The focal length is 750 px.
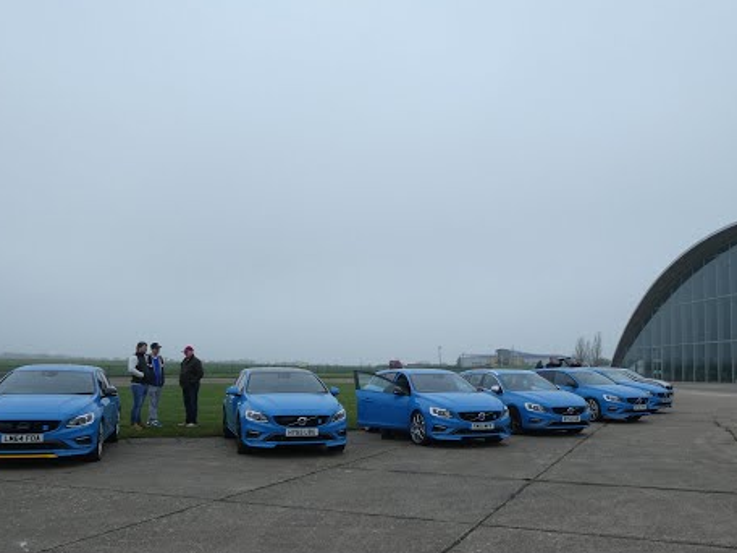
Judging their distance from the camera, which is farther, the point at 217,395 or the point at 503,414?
the point at 217,395

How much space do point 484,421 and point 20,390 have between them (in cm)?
750

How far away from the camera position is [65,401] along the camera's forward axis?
11.2 m

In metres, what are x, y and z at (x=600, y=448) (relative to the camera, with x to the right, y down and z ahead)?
(4.06, 3.02, 12.97)

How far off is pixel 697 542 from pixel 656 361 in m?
55.8

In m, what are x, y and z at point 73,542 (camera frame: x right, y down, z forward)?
(-2.33, 2.10, 6.16)

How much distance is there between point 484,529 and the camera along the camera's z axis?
21.4 ft

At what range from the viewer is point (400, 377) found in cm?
1470

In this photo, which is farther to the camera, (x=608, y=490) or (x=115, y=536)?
(x=608, y=490)

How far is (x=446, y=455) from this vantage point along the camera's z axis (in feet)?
39.9

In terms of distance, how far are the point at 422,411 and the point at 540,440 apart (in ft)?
8.98

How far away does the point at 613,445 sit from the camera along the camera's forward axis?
1348 cm

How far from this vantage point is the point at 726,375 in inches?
1872

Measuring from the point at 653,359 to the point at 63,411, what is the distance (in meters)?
54.9

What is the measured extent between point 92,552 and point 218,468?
481 cm

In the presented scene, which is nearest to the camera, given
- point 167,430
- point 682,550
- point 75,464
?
point 682,550

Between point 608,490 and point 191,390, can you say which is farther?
point 191,390

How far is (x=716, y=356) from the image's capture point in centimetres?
4904

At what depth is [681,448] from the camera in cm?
1283

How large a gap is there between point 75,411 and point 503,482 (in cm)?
597

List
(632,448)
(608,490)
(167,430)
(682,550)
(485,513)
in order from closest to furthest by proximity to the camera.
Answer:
(682,550)
(485,513)
(608,490)
(632,448)
(167,430)

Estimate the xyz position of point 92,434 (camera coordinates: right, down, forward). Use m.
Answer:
(-3.82, 2.19, 10.79)

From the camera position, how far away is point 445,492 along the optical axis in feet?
28.1
